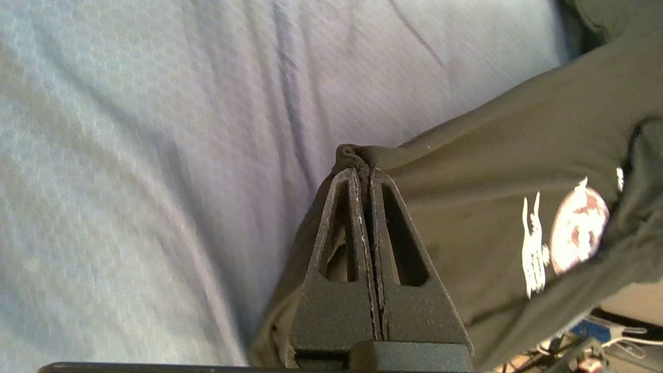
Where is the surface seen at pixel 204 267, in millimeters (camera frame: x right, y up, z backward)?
(-80, -48, -211)

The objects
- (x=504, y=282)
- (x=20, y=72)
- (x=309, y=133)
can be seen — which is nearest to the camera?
(x=20, y=72)

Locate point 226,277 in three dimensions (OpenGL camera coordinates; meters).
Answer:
(-0.068, -0.056, -0.217)

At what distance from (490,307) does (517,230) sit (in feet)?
0.281

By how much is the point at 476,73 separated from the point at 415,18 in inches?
3.58

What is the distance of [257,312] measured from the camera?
8.90 inches

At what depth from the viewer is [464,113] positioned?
0.333 metres

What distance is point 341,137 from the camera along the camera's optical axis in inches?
10.23

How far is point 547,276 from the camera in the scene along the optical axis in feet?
1.264

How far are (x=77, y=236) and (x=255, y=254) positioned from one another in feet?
0.334

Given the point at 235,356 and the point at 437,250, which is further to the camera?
the point at 437,250

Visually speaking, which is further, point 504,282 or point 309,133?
point 504,282

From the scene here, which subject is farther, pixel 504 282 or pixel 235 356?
pixel 504 282

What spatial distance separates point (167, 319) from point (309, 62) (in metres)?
0.198

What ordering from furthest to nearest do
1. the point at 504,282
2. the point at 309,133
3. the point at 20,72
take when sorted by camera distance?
the point at 504,282
the point at 309,133
the point at 20,72

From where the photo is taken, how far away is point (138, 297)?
0.664ft

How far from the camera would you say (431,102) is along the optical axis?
31.0cm

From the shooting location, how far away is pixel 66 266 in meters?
0.192

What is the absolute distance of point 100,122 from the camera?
18.7 centimetres

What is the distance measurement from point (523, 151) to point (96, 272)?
385 mm

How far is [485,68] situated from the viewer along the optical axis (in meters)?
0.350

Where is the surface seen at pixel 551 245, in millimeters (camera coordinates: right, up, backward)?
(253, -63, -387)

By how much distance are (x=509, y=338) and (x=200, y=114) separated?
0.360m
